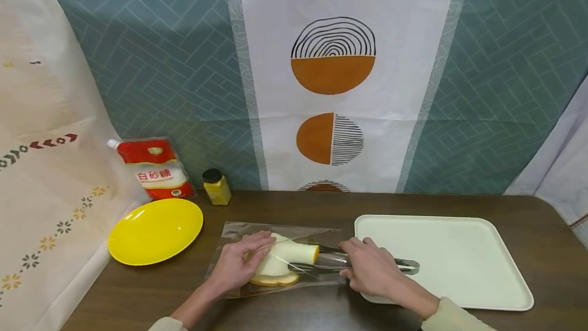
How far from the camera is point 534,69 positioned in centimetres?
48.1

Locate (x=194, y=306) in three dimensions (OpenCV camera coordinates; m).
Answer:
(-0.147, 0.232, 0.407)

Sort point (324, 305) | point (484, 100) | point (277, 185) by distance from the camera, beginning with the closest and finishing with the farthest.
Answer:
point (324, 305), point (484, 100), point (277, 185)

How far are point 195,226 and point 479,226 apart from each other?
0.623 m

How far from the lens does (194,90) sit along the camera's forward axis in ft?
1.725

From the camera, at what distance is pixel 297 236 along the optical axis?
1.836 feet

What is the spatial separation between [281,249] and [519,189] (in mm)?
595

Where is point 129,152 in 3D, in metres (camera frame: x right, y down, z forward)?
(-0.363, -0.031, 0.641)

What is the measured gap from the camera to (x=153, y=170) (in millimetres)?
667

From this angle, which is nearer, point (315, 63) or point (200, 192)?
point (315, 63)

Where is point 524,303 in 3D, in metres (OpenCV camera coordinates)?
(0.398, 0.264, 0.443)

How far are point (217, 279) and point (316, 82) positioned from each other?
1.393ft

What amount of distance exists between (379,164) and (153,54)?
500 mm

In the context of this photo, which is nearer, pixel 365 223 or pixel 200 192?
pixel 365 223

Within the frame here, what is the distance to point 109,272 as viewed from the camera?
1.895ft

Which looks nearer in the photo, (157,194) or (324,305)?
(324,305)

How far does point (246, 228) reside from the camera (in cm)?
63.4

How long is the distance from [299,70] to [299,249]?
0.368m

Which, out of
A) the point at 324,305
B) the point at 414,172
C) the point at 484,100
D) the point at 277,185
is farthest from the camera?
the point at 277,185

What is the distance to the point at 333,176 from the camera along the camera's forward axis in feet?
2.307

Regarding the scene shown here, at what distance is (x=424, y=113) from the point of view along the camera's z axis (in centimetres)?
55.9

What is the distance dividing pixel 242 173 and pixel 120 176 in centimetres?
27.5

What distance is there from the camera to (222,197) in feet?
2.272
